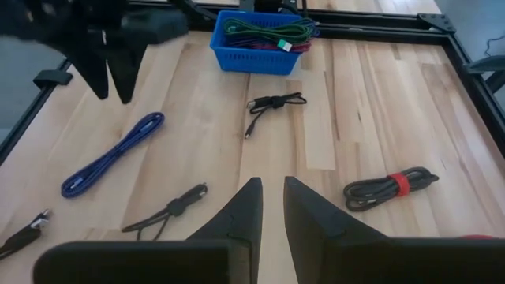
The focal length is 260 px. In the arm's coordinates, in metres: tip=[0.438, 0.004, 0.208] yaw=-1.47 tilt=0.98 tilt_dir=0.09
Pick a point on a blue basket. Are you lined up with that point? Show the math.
Blue basket: at (239, 59)
Where the gripper would land if lowered vertically: (257, 273)
Gap right in the image ≈ -0.029 m
Gap up in the image ≈ 0.323 m
Image right, in the arm's axes = (cos(yaw), sin(yaw)) = (cos(-1.47), sin(-1.47)) = (0.101, -0.995)
Image up, in the arm's axes = (-sin(yaw), cos(yaw)) = (0.995, 0.101)
Move = gap right × image right + gap up × image up = -0.029 × (0.101, -0.995) + 0.323 × (0.995, 0.101) = (0.318, 0.061) m
Target = tip + move = (0.438, 0.004) + (0.318, 0.061) = (0.756, 0.065) m
Length of the move = √(0.318² + 0.061²) = 0.324 m
Lined up (within 0.02 m)? 0.324 ≥ 0.02, so no
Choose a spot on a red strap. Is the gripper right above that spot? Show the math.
Red strap: at (398, 177)
Where the gripper would land if lowered vertically: (257, 273)
Gap right in the image ≈ 0.183 m
Gap up in the image ≈ 0.108 m
Image right, in the arm's axes = (cos(yaw), sin(yaw)) = (cos(-1.47), sin(-1.47)) = (0.101, -0.995)
Image up, in the arm's axes = (-sin(yaw), cos(yaw)) = (0.995, 0.101)
Move = gap right × image right + gap up × image up = 0.183 × (0.101, -0.995) + 0.108 × (0.995, 0.101) = (0.126, -0.171) m
Target = tip + move = (0.438, 0.004) + (0.126, -0.171) = (0.564, -0.167) m
Length of the move = √(0.126² + (-0.171)²) = 0.212 m
Lined up (within 0.02 m)? 0.212 ≥ 0.02, so no
